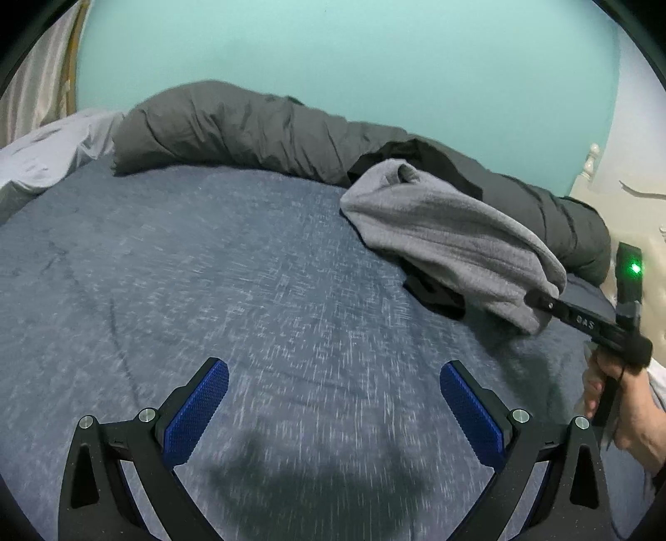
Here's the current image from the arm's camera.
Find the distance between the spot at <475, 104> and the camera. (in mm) about 668 millimetres
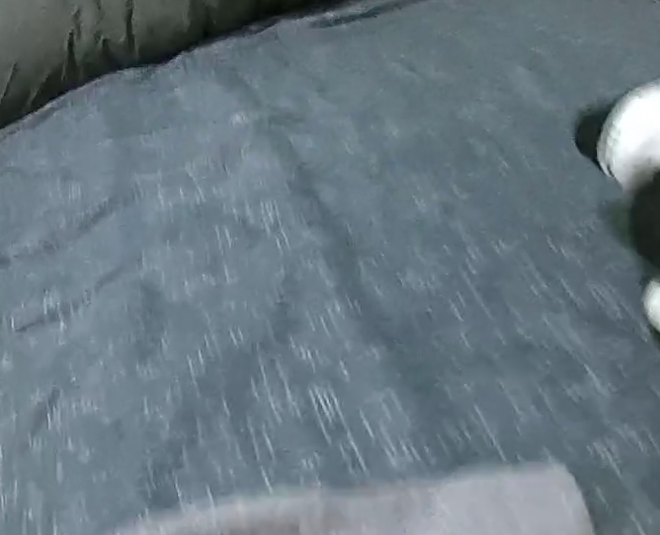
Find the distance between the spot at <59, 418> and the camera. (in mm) about 270 millimetres
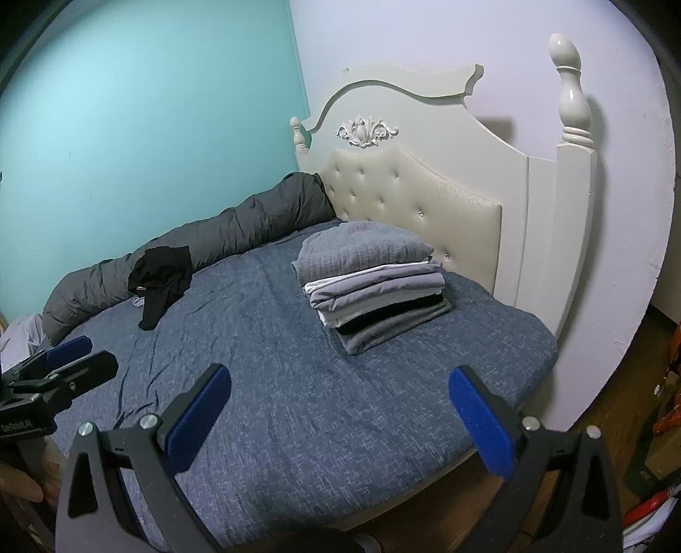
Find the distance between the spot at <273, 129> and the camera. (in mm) about 1231 millimetres
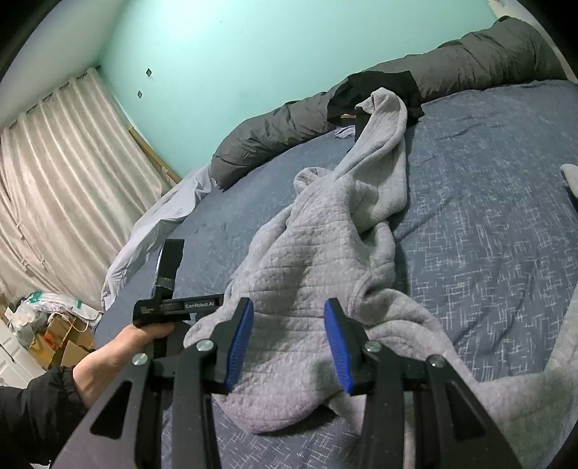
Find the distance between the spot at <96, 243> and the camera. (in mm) about 1233 millimetres
